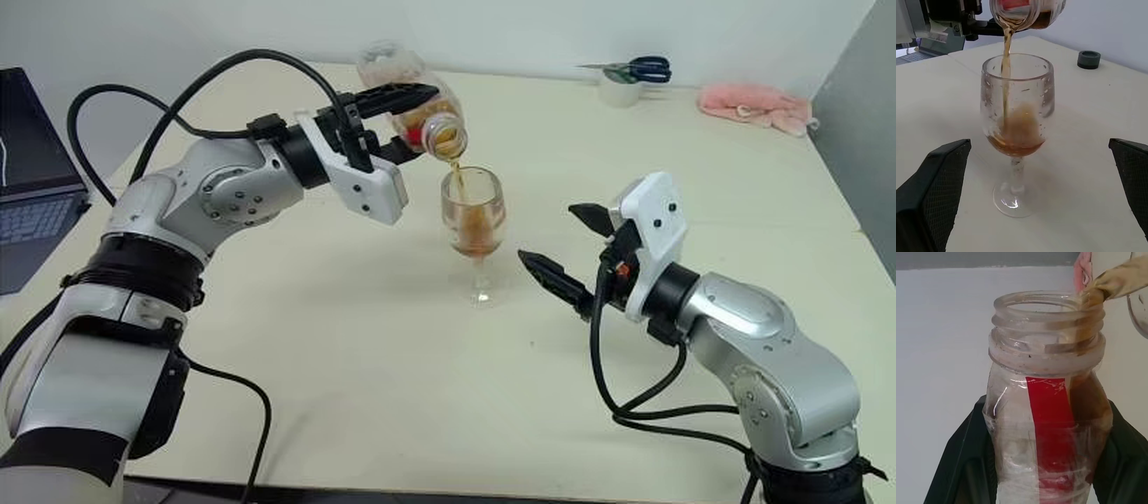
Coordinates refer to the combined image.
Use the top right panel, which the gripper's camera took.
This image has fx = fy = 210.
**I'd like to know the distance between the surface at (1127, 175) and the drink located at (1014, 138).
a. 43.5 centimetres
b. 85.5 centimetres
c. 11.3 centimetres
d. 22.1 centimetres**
c.

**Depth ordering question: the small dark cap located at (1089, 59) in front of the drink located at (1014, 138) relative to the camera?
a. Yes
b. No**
b.

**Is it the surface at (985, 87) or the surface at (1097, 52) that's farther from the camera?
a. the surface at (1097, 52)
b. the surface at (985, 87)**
a.

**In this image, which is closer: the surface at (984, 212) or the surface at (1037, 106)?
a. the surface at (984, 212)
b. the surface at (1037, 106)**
b.

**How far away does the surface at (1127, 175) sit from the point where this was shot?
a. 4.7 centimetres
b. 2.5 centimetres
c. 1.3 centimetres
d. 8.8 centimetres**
d.

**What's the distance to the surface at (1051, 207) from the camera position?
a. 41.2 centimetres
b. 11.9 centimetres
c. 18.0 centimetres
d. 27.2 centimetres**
d.

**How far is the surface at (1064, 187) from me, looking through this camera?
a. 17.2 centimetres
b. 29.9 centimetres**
b.

